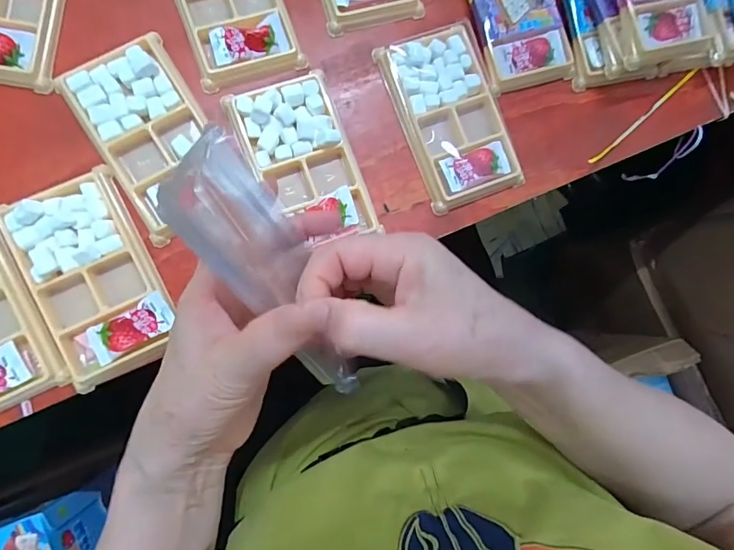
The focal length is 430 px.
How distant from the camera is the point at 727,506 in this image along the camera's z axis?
0.258 metres

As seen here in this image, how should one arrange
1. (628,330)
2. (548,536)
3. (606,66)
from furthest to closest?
(628,330) > (606,66) > (548,536)

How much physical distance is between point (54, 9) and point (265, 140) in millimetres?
172

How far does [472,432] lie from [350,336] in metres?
0.158

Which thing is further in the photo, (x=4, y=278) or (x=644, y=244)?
(x=644, y=244)

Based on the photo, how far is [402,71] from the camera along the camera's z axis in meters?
0.338

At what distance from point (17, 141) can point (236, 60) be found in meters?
0.163

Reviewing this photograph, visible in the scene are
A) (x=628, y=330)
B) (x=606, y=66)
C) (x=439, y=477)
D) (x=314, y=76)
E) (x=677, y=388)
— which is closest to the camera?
(x=439, y=477)

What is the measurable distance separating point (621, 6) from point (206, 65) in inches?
12.73

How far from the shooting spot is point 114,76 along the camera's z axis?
11.92 inches

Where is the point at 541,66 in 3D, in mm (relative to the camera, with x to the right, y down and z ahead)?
(143, -171, 356)

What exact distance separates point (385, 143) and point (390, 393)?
7.98 inches

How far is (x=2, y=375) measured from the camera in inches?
11.01

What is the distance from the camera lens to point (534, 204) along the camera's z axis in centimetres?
107.7

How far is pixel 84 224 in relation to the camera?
0.294m

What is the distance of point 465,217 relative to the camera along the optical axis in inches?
13.61

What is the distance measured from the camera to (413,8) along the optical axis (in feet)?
1.136

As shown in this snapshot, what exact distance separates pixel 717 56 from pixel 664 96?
1.79 inches

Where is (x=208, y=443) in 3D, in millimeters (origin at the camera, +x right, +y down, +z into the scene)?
(-81, 86, 221)

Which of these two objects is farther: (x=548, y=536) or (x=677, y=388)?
(x=677, y=388)

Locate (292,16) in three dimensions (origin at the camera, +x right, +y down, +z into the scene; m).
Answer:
(-0.058, -0.202, 0.337)

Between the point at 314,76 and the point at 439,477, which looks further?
the point at 314,76

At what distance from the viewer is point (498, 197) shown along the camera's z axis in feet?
1.153
